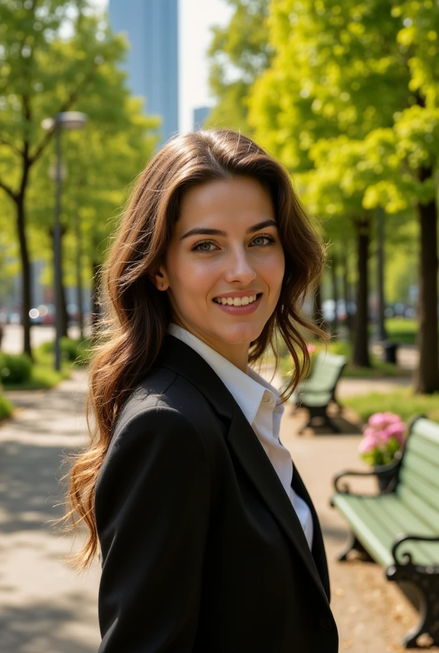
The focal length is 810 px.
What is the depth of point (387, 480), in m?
6.805
